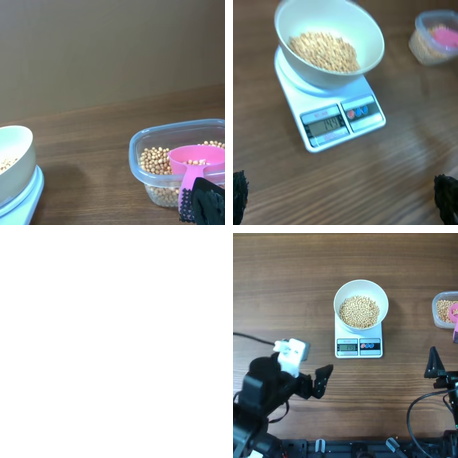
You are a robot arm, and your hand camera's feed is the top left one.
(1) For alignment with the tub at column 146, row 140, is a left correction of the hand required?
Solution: No
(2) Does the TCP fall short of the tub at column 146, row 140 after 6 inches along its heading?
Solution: Yes
